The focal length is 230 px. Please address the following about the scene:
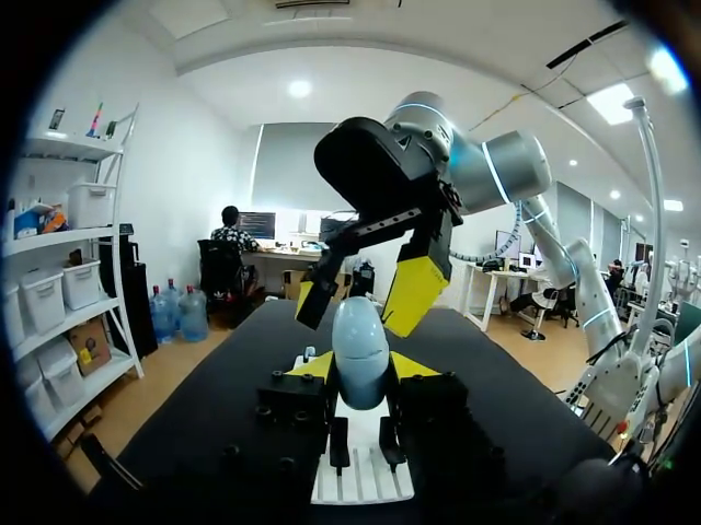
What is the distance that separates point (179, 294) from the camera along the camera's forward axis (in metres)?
1.567

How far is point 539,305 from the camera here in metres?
2.001

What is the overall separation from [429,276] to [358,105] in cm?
282.9

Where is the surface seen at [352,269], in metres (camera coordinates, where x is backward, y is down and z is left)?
(-2.824, 0.031, 0.114)

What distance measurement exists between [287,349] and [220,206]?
2792mm

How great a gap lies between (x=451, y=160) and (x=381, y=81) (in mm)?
2145

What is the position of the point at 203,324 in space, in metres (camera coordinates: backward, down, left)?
(-1.586, 0.487, 1.345)

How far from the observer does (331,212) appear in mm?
2906

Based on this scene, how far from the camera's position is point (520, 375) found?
1.180 feet

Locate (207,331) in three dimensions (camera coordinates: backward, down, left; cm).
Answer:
(-164.7, 57.2, 135.3)

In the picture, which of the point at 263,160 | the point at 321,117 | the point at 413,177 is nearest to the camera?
the point at 413,177

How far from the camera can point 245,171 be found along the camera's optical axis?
8.993 feet

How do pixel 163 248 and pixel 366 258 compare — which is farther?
pixel 366 258

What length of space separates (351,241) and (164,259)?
7.578 feet

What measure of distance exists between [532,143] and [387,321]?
0.297 metres

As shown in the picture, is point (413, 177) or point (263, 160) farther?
point (263, 160)

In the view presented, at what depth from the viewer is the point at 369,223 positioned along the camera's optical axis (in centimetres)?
20.1

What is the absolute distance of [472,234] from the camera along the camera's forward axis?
2845 millimetres

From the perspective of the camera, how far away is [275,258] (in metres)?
2.771

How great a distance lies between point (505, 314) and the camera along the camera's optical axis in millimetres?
2808

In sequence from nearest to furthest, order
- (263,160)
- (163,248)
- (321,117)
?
1. (163,248)
2. (321,117)
3. (263,160)

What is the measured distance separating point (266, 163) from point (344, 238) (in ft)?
10.408

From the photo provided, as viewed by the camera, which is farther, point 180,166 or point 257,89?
point 257,89
